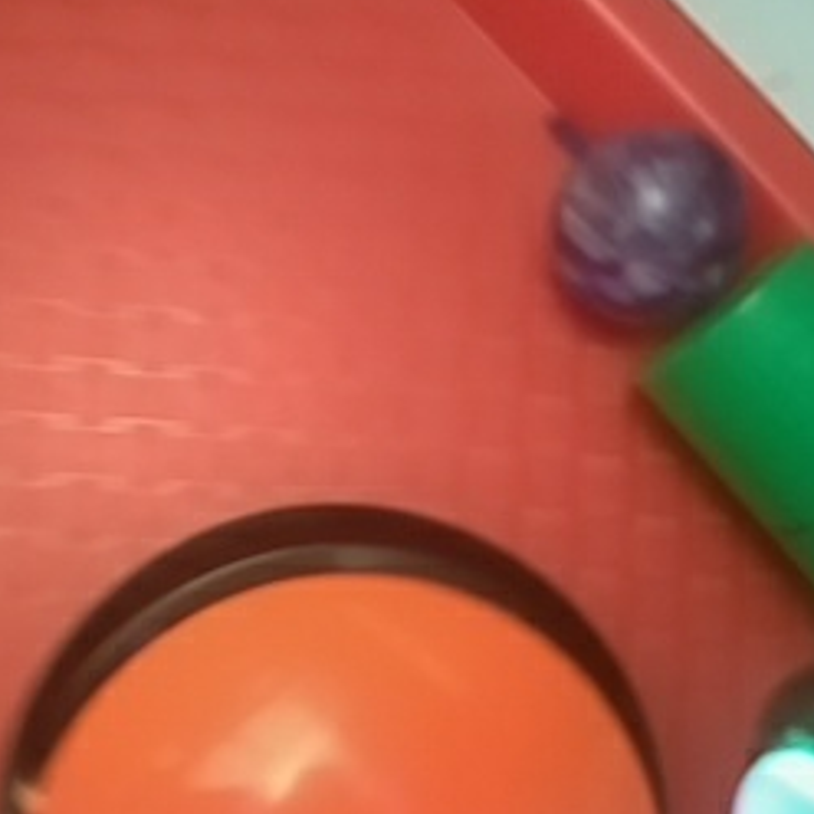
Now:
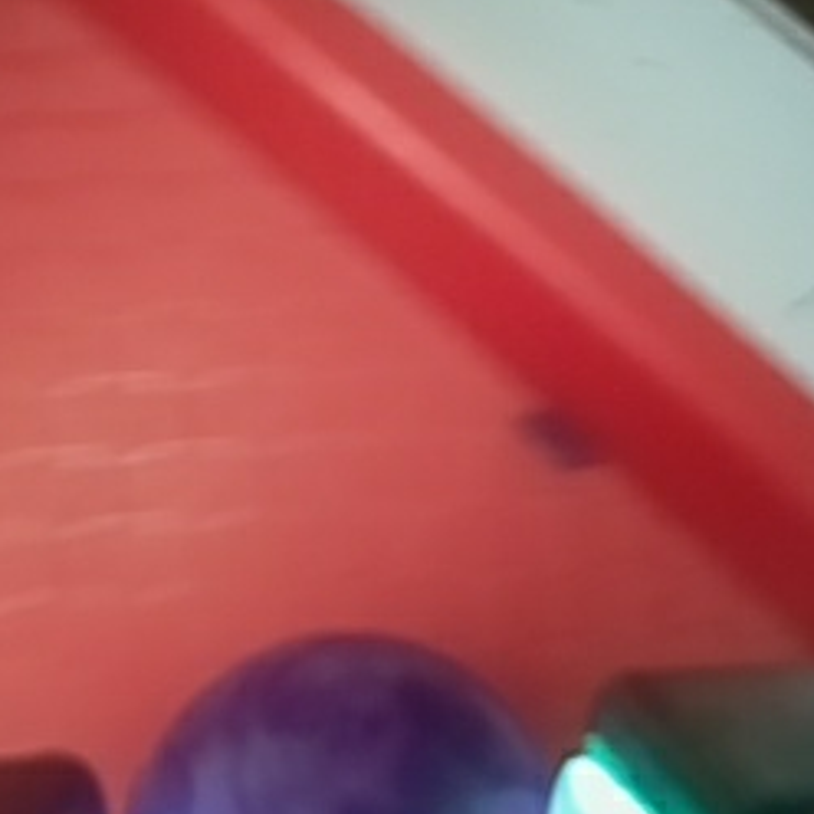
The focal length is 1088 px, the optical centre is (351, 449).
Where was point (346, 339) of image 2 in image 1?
[425, 51]
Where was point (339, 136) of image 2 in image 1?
out of view
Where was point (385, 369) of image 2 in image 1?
[452, 77]
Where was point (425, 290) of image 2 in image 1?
[489, 24]
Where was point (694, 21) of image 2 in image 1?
out of view
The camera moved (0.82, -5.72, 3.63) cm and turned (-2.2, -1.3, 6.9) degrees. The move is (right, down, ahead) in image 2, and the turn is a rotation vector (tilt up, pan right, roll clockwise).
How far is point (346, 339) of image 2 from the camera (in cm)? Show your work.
Same point in image 1: (425, 51)
Lens distortion: small
Without the rotation = (425, 51) rotated by (2.2, 1.3, -6.9) degrees = (399, -5)
Disparity in y = -5 - 339 = -344 px
Pixels from centre = -5 - 449 = -454 px
Depth = (focal length * move down - pixels from centre * move ahead) / disparity = (1088 * (-5.72) - (-454) * 3.63) / (-344) = (-6223.36 - (-1648.02)) / (-344) = -4575.34 / (-344) = 13.3 cm
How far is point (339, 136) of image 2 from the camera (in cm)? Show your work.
Same point in image 1: out of view, so can't triangulate
Depth ≈ 12.2 cm
